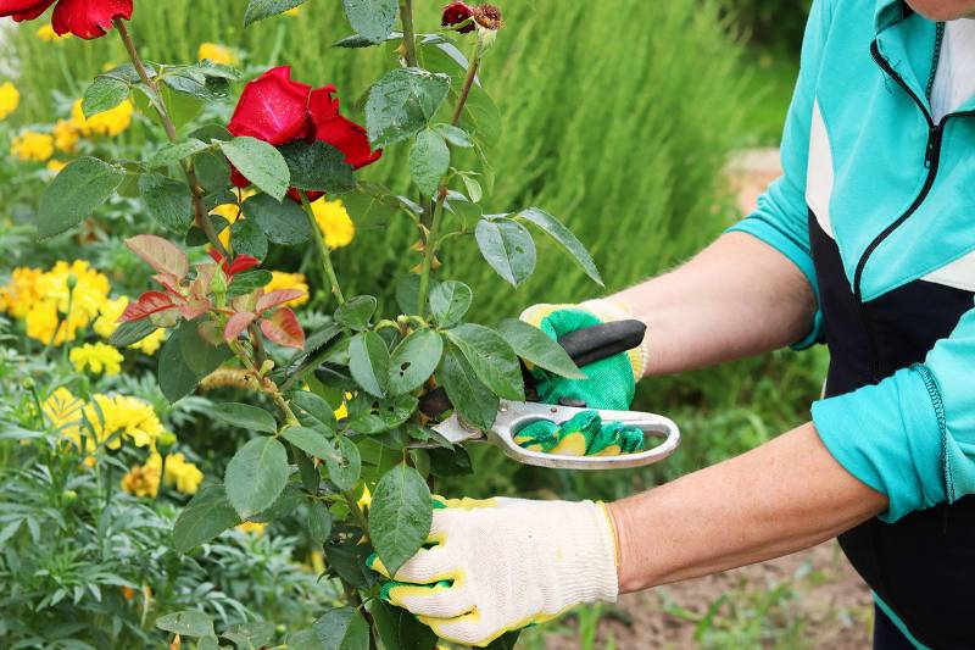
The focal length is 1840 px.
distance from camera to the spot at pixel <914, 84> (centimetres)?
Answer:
128.3
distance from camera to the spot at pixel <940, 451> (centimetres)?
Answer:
120.5
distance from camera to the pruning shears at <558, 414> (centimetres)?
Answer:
128.5
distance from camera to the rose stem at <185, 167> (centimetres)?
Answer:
116.3
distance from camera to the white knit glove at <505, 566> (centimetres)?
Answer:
122.7
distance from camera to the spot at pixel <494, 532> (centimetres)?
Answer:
123.1
